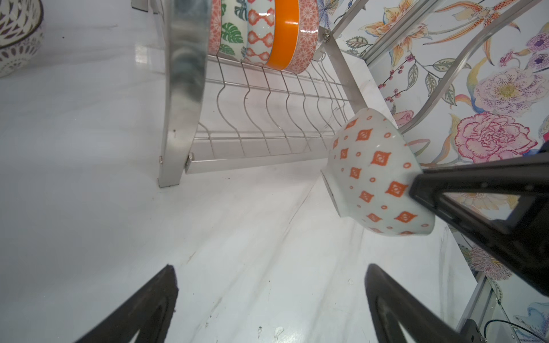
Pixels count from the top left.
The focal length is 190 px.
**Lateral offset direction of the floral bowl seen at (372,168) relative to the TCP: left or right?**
right

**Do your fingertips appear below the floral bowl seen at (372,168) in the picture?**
yes

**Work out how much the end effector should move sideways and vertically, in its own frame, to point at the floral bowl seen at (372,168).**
0.076 m to the right, 0.023 m up

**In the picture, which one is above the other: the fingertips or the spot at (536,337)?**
the fingertips

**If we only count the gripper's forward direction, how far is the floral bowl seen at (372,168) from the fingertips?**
0.064 m

